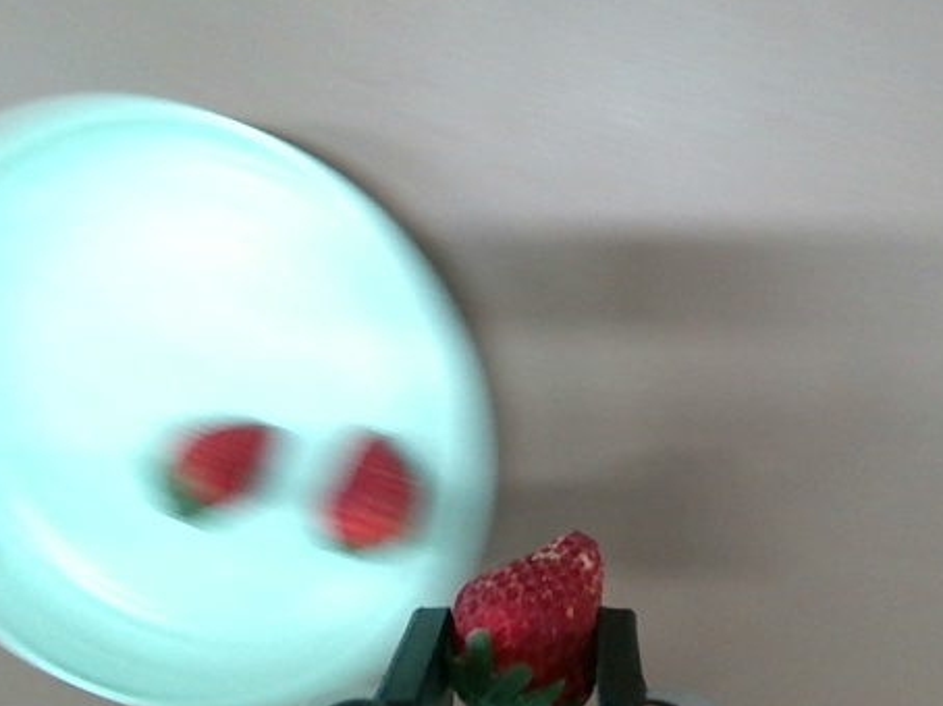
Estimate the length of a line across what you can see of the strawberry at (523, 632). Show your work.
Physical size ≈ 2.5 cm
Endpoints: (456, 628), (595, 638)
Size in the image = √((595 - 456)² + (638 - 628)²) = 139 px
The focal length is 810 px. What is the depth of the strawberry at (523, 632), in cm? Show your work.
Depth = focal length · physical size / size in the image = 810 · 2.5 / 139 = 14.6 cm
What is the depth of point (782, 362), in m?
0.255
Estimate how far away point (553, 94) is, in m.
0.245
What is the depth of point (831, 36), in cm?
23.4
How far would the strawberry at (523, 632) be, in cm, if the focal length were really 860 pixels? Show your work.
Depth = focal length · physical size / size in the image = 860 · 2.5 / 139 = 15.5 cm
